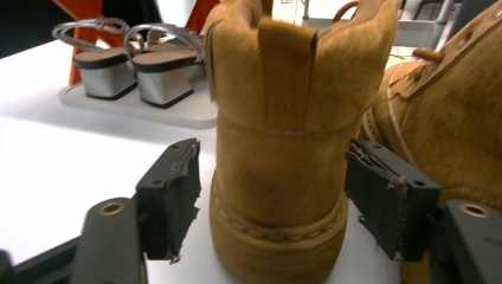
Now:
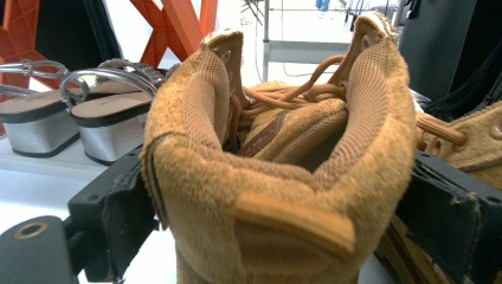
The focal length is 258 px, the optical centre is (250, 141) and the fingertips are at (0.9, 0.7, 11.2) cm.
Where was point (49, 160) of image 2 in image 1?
[113, 103]
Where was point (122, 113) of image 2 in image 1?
[172, 62]
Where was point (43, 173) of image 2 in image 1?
[108, 112]
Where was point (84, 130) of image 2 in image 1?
[141, 76]
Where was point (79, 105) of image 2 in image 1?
[138, 56]
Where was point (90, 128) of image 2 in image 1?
[147, 74]
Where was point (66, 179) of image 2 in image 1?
[126, 117]
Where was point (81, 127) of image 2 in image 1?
[139, 73]
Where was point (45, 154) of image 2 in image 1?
[110, 98]
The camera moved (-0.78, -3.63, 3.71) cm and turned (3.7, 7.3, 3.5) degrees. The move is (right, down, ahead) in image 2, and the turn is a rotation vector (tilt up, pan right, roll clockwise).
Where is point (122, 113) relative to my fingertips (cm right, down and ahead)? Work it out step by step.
Same point in image 1: (172, 62)
Lens distortion: small
Without the rotation = (172, 62) rotated by (-3.7, -7.3, -3.5) degrees = (132, 83)
Disparity in y = 83 − 113 = -30 px
Pixels from centre = 83 − 141 = -58 px
Depth = (focal length × move down − pixels from centre × move ahead) ÷ disparity = (258 × (-3.63) − (-58) × 3.71) ÷ (-30) = (-936.54 − (-215.18)) ÷ (-30) = -721.36 ÷ (-30) = 24.0 cm
Right of the camera = (x − centre x) × depth ÷ focal length = (122 − 250) × 24.0 ÷ 258 = -11.9 cm
Down from the camera = (y − centre y) × depth ÷ focal length = (113 − 141) × 24.0 ÷ 258 = -2.6 cm
From the fingertips = (right, down, depth) − fingertips = (-11.9, -2.6, 24.0) − (0.9, 0.7, 11.2) = (-12.8, -3.3, 12.8) cm
Between the fingers? no
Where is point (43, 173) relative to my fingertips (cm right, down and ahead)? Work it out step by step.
Same point in image 1: (108, 112)
Lens distortion: small
Without the rotation = (108, 112) rotated by (-3.7, -7.3, -3.5) degrees = (61, 138)
Disparity in y = 138 − 173 = -35 px
Pixels from centre = 138 − 141 = -3 px
Depth = (focal length × move down − pixels from centre × move ahead) ÷ disparity = (258 × (-3.63) − (-3) × 3.71) ÷ (-35) = (-936.54 − (-11.13)) ÷ (-35) = -925.41 ÷ (-35) = 26.4 cm
Right of the camera ≈ -21.4 cm
Down from the camera ≈ 3.3 cm
From the fingertips = (right, down, depth) − fingertips = (-21.4, 3.3, 26.4) − (0.9, 0.7, 11.2) = (-22.3, 2.6, 15.2) cm
Between the fingers? no
